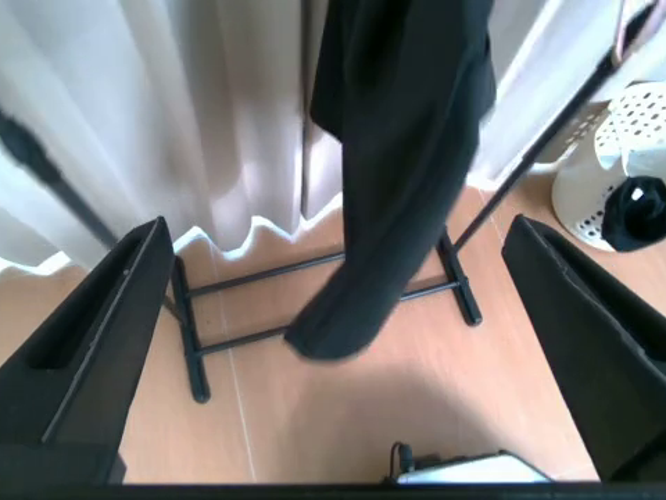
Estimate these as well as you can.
### As seen in the photo, which lies farther from the camera: the spot at 235,343 or the spot at 192,61?
spot at 235,343

### Guess how far the spot at 228,302 is from the lens. (Unit: centimeters) Digits only.
122.0

### I want to know how far the spot at 601,186 is from the camera. (Unit: centimeters) Digits only.
113.8

### Of the two, the spot at 219,245 and the spot at 149,471, which is closest to the camera?
spot at 149,471

### How far away does the spot at 272,249 sit from the point where this was shot? (Unit: centimeters) Digits only.
129.3

### If you stretched a string from the spot at 601,186 straight to the spot at 192,61, how long would it be? (Unit: centimeters) Digits only.
99.3

